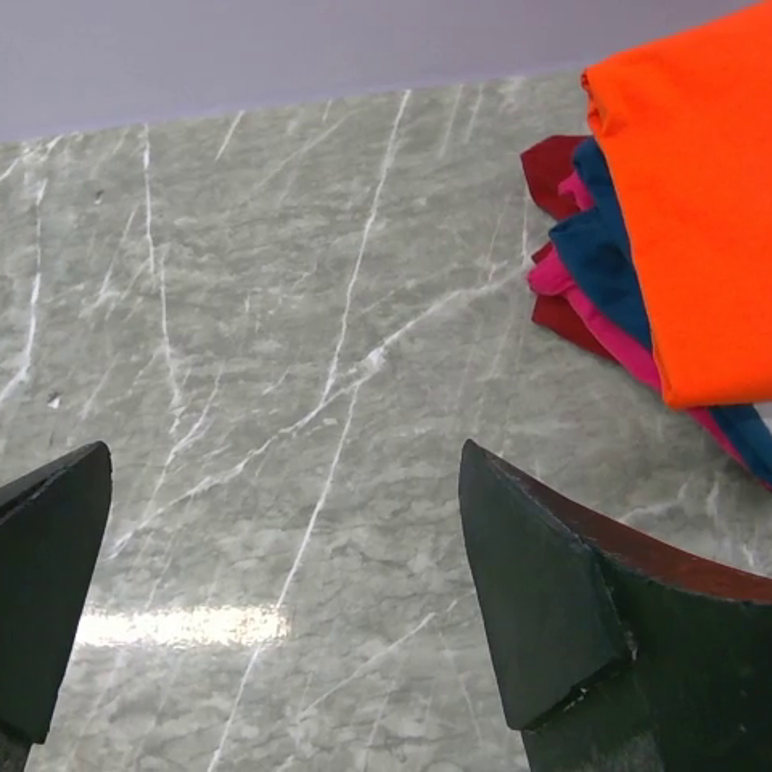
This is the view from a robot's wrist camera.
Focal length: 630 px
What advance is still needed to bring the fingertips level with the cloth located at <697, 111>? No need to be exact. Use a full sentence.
The forward offset of the cloth located at <697, 111> from the gripper's fingertips along the tool axis is 0.23 metres.
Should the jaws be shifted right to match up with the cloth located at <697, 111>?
yes
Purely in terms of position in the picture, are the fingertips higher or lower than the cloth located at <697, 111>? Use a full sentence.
In the picture, the fingertips appear lower than the cloth located at <697, 111>.
